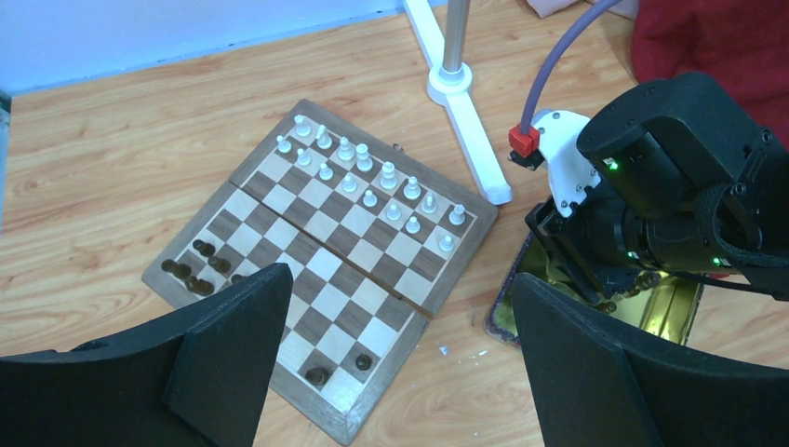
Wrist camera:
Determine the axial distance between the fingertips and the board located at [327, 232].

20.1 cm

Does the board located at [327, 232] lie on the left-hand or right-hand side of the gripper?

Left

